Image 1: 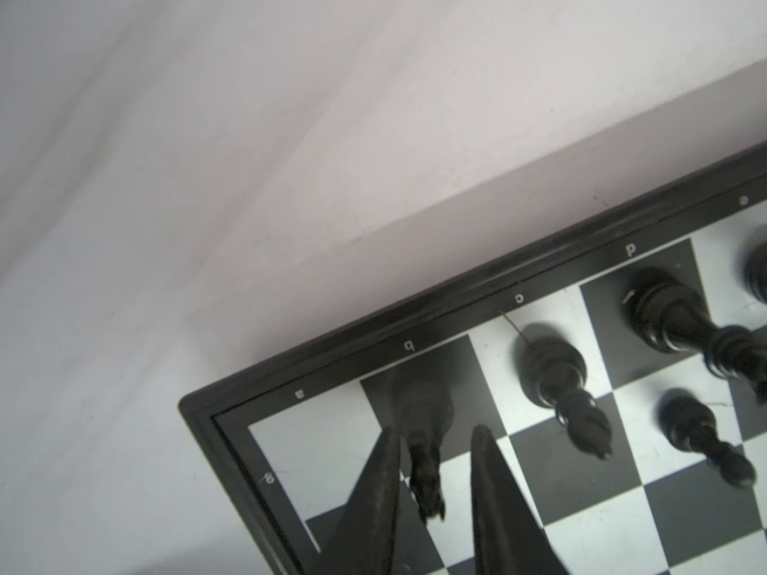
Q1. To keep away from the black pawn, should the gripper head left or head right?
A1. left

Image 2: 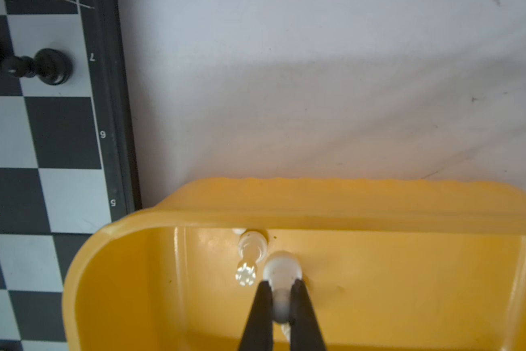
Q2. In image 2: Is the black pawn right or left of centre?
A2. left

